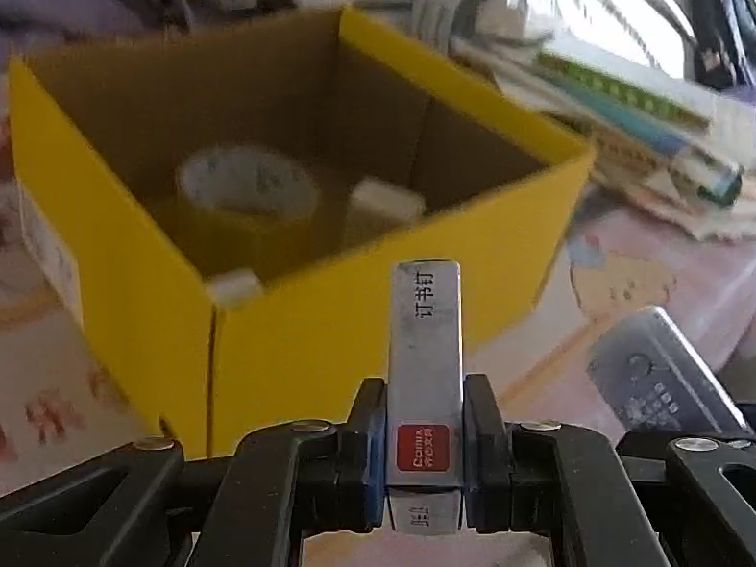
In the actual world, the remote located at (660, 375) is how far from the small silver staple box located at (424, 375) (millimetres)?
about 114 millimetres
gripper aperture needed for the small silver staple box located at (424, 375) (millimetres)?
about 13 millimetres
Out of the small silver staple box located at (424, 375) and the open yellow cardboard box located at (332, 317), which is closer in?
the small silver staple box
